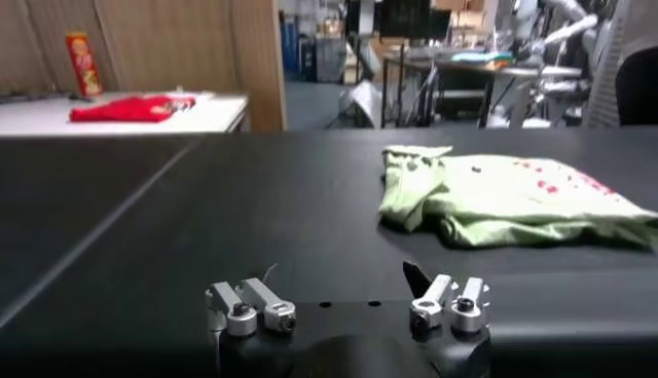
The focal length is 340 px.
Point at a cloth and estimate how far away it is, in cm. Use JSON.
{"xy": [134, 109], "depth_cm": 91.6}
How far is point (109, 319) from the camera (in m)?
0.289
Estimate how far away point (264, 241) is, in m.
0.389
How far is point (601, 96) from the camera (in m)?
1.437
